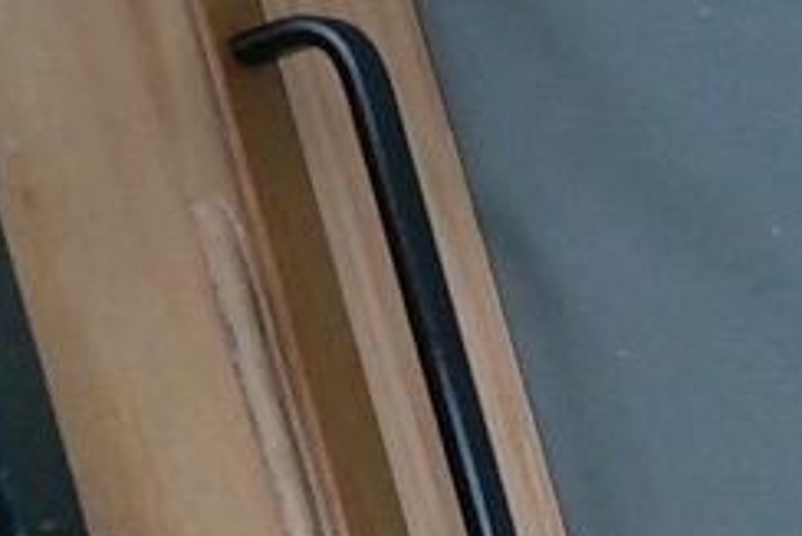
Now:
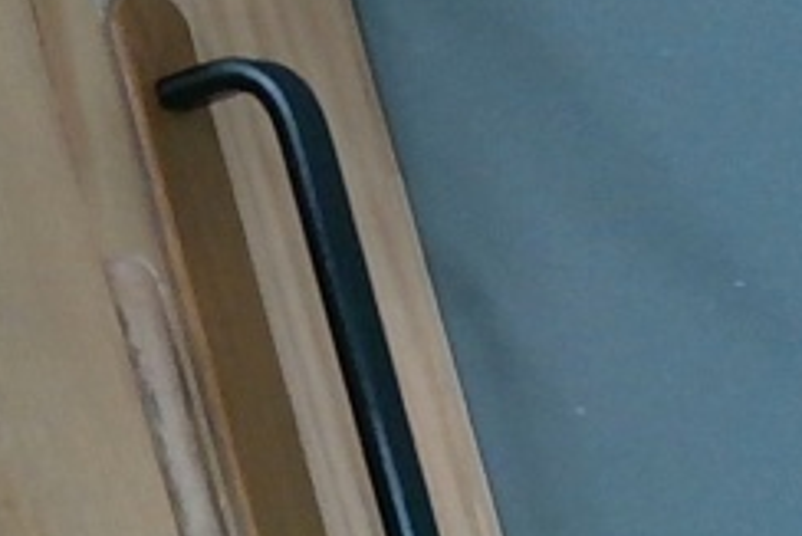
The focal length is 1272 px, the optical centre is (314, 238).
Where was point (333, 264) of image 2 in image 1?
[394, 206]
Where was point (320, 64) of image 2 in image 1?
[375, 23]
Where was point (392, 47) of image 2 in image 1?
[442, 9]
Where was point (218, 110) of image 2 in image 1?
[286, 64]
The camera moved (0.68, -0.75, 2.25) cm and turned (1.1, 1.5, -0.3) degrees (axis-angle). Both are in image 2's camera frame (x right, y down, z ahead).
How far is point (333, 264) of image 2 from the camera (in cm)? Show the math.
Same point in image 1: (394, 206)
Lens distortion: small
Corrected for the turn = (394, 206) rotated by (-1.1, -1.5, 0.3) degrees = (361, 231)
Shift in y = 231 − 264 = -33 px
Pixels from centre = 231 − 238 = -7 px
Depth = (focal length × move down − pixels from centre × move ahead) ÷ shift = (1272 × (-0.75) − (-7) × 2.25) ÷ (-33) = (-954 − (-15.75)) ÷ (-33) = -938.25 ÷ (-33) = 28.4 cm
